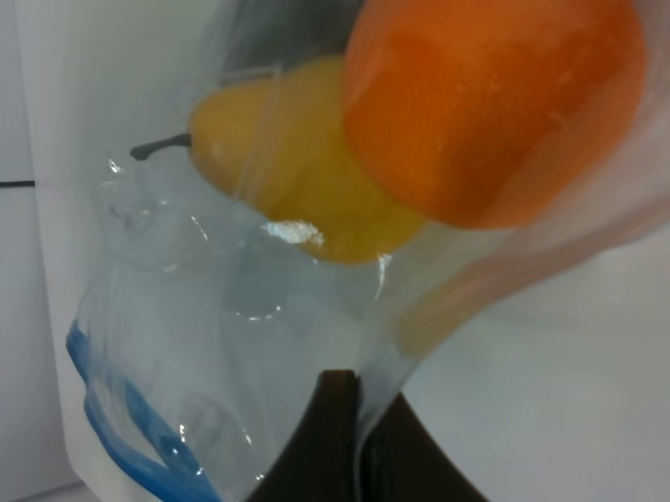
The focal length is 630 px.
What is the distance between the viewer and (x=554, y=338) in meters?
0.194

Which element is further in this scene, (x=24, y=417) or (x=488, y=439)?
(x=24, y=417)

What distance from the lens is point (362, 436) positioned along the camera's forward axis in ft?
0.315

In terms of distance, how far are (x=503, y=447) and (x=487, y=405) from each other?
0.047 feet

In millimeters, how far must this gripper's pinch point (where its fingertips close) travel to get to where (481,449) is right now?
118

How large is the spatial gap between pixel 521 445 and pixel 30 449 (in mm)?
609

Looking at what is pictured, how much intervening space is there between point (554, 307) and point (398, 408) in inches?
4.29

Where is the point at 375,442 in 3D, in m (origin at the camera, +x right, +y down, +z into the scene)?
(0.006, 0.027, 0.091)

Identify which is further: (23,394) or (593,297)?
(23,394)

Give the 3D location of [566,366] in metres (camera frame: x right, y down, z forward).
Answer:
(0.071, 0.034, 0.192)

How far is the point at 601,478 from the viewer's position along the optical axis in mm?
186

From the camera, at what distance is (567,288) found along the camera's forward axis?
0.610 ft

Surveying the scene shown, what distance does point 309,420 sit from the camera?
9.6cm

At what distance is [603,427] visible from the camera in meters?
0.185

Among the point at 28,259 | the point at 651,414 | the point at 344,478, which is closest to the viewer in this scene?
the point at 344,478

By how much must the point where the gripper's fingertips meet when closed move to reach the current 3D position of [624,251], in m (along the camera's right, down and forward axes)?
(0.073, -0.032, 0.050)

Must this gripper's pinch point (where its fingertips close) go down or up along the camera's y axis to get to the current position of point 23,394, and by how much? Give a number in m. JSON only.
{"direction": "down", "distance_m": 0.111}

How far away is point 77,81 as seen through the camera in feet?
1.476

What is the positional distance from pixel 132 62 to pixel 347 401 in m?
0.333

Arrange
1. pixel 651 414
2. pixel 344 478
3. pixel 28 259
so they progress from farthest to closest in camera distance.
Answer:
pixel 28 259 → pixel 651 414 → pixel 344 478

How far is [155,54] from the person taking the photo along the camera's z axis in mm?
355

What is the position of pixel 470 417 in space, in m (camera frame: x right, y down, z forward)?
(0.049, 0.057, 0.224)

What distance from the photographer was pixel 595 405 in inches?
7.34

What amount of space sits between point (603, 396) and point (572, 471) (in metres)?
0.027

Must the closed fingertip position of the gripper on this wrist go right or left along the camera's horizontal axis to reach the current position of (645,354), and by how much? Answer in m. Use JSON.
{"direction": "right", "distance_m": 0.080}

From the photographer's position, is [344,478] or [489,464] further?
[489,464]

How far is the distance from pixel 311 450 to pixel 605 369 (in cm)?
12.5
